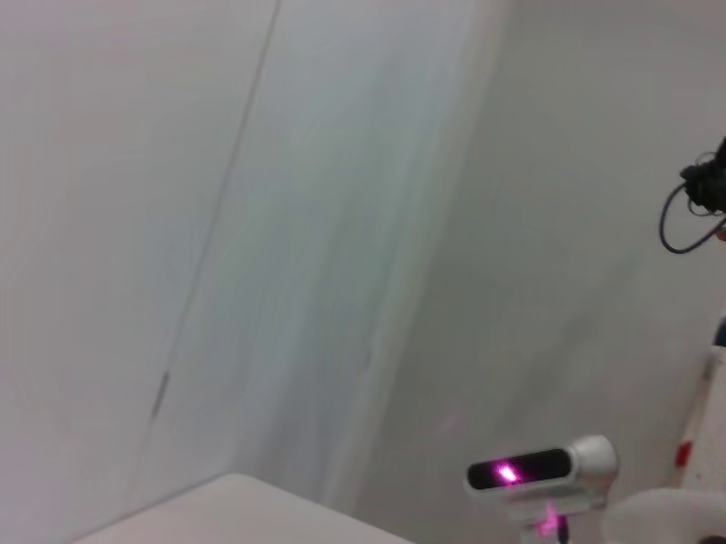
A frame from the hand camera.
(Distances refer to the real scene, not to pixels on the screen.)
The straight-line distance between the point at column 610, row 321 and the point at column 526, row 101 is 54.4 cm.
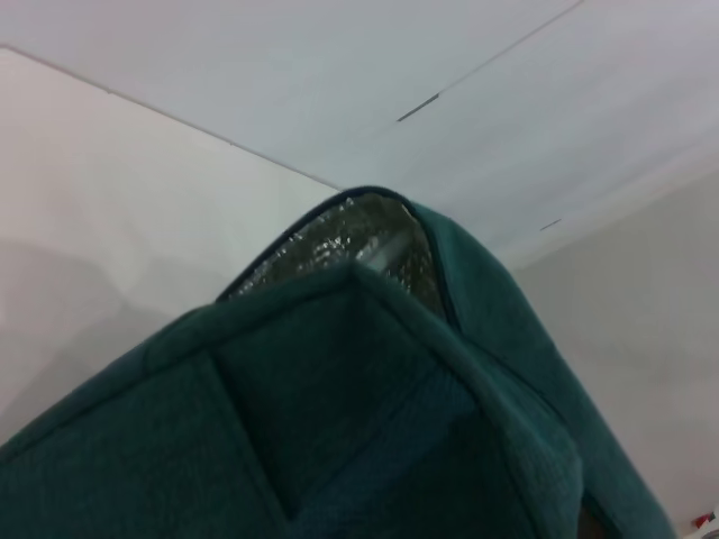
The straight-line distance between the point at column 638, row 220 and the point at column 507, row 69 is 103.1 cm.
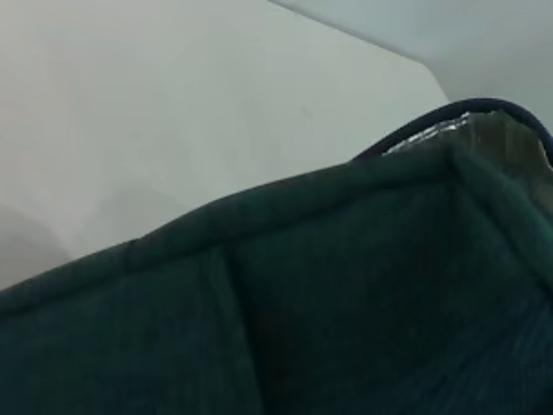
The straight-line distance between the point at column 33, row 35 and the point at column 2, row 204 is 8.7 cm.
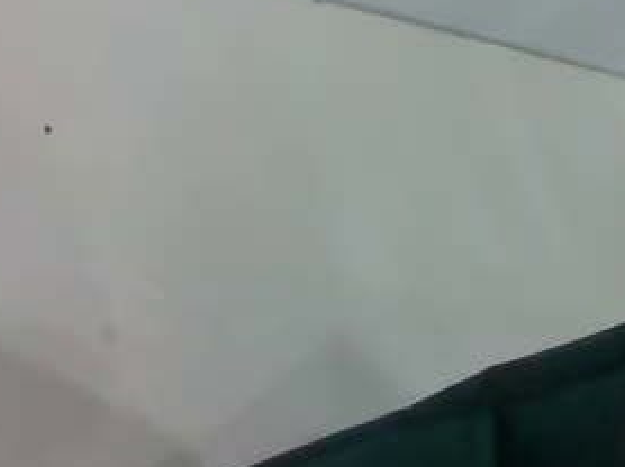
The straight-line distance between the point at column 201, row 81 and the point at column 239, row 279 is 6.6 cm.
